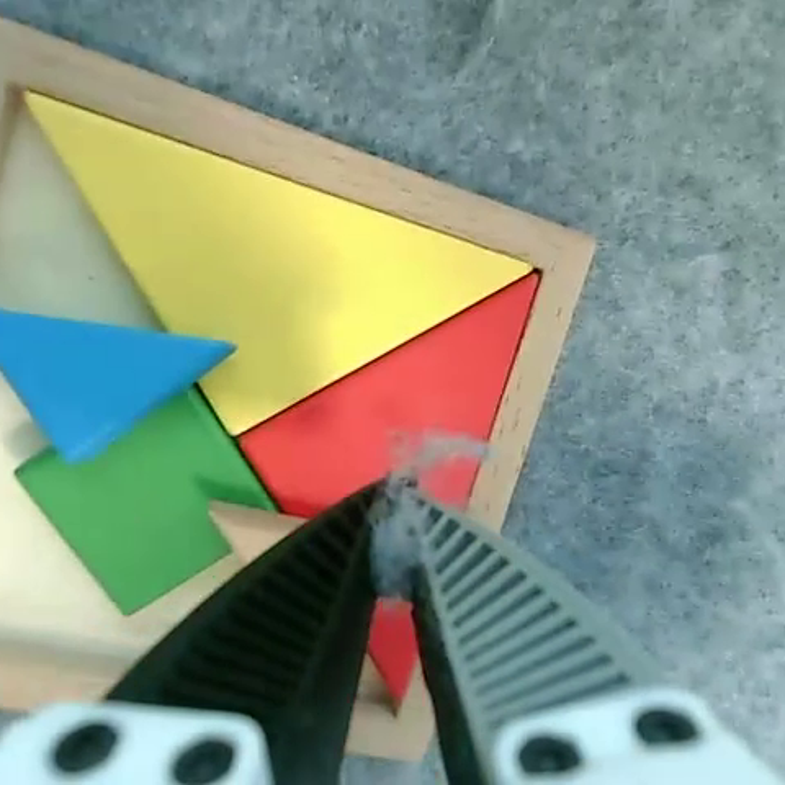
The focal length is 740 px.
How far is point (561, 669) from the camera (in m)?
0.09
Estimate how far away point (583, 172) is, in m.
0.16
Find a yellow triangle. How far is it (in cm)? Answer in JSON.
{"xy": [318, 282], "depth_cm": 14.1}
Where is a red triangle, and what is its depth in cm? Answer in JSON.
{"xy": [439, 383], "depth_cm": 15.1}
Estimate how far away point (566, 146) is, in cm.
15.7
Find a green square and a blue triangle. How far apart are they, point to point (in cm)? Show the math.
Green square: pixel (130, 507), depth ≈ 13.9 cm
Blue triangle: pixel (89, 380), depth ≈ 12.9 cm
Gap across the image ≈ 2.4 cm
Depth gap = 13.9 - 12.9 = 1.0 cm
Distance = √(gap across the image² + depth gap²) = √(2.4² + 1.0²) = 2.6 cm
